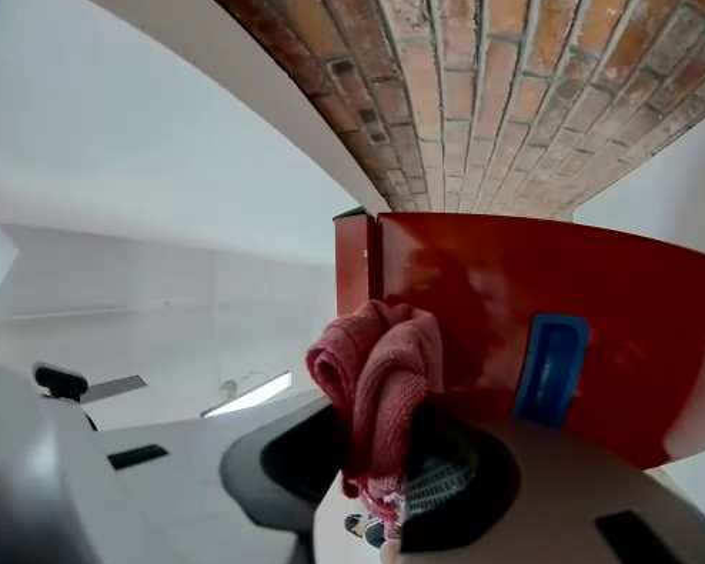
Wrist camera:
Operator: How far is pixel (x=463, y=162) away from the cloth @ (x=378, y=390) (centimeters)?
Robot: 59.8
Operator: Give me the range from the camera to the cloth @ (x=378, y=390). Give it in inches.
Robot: 3.5
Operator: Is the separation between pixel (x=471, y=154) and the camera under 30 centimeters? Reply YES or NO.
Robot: NO.
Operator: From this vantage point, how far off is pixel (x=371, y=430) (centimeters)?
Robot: 8.5
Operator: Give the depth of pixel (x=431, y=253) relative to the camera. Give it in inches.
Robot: 4.5
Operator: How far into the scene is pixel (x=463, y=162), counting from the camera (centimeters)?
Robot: 47.5
